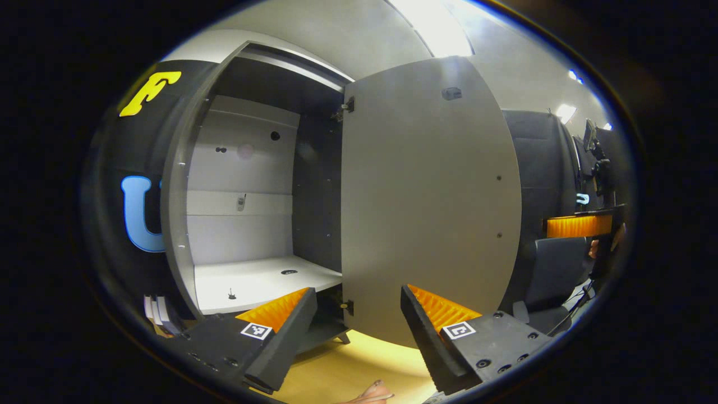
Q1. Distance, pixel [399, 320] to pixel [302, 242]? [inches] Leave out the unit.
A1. 15.7

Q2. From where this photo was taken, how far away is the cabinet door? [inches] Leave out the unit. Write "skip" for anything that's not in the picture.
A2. 11.3

